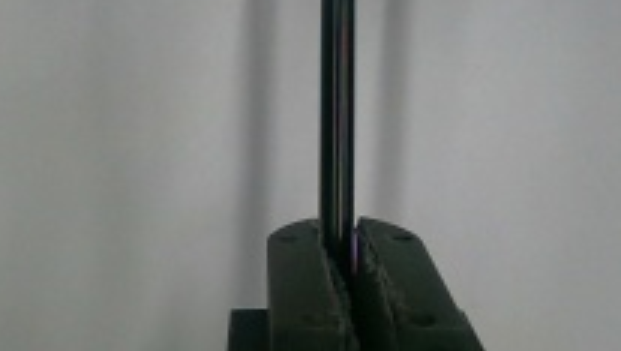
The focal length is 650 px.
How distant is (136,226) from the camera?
0.463 feet

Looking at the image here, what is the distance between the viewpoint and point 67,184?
0.143 m

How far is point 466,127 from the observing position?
5.94 inches

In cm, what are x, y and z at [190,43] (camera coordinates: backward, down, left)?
(-15.3, -3.0, 2.8)

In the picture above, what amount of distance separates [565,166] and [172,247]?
0.090 metres

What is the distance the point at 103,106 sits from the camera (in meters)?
0.148

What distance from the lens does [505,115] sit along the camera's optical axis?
0.152m

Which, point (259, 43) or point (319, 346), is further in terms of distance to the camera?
point (259, 43)

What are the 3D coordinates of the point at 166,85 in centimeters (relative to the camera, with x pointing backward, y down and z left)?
(-15.0, -2.0, 3.3)

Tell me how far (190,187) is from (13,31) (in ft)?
0.183

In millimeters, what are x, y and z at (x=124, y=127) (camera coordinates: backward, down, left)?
(-147, -11, 42)

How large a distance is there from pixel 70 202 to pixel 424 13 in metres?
0.092

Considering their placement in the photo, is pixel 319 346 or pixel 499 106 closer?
pixel 319 346

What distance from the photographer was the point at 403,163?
14.8 cm

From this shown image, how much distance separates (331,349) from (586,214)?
0.094 metres

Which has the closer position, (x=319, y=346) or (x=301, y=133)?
(x=319, y=346)

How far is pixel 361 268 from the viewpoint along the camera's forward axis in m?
0.094

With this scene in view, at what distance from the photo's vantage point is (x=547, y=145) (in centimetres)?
15.1

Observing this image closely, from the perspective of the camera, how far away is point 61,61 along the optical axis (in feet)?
0.492

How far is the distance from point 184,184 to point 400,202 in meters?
0.048

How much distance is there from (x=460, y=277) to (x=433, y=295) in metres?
0.063
